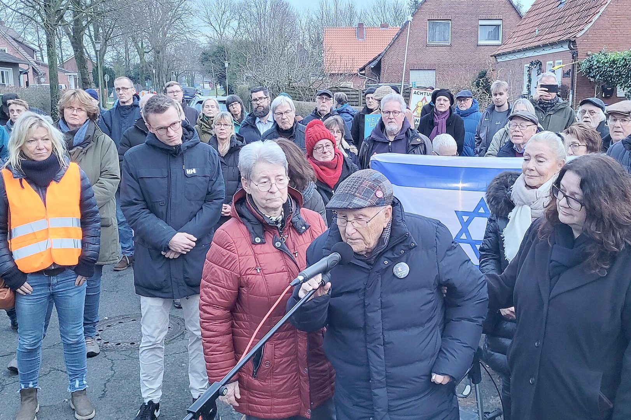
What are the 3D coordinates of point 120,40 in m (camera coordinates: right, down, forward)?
(-13.93, -12.12, 40.41)

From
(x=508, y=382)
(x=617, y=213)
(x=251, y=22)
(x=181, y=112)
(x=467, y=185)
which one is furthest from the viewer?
(x=251, y=22)

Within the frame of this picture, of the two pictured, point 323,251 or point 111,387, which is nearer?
point 323,251

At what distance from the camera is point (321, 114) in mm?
8977

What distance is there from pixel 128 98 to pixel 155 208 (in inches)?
173

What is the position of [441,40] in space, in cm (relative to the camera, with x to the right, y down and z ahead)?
(832, -1120, 3725)

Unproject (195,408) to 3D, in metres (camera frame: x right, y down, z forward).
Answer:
(-0.37, 0.61, 1.73)

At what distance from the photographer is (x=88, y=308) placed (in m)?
4.89

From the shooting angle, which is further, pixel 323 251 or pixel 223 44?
pixel 223 44

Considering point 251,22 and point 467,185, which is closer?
point 467,185

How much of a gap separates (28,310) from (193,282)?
114 cm

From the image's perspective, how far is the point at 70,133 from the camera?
5.32 meters

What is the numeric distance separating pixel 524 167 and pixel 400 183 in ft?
6.23

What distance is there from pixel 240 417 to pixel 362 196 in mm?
2541

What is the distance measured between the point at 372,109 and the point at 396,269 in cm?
685

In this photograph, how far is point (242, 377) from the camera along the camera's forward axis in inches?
119

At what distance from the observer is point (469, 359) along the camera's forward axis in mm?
2576

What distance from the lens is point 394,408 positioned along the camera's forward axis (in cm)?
250

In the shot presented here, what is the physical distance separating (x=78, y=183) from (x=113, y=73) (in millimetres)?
57142

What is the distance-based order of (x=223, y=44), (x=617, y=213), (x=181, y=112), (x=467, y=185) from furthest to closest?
(x=223, y=44) → (x=467, y=185) → (x=181, y=112) → (x=617, y=213)

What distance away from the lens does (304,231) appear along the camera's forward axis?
123 inches

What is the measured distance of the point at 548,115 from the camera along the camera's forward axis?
726 centimetres

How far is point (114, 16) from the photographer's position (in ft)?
80.4
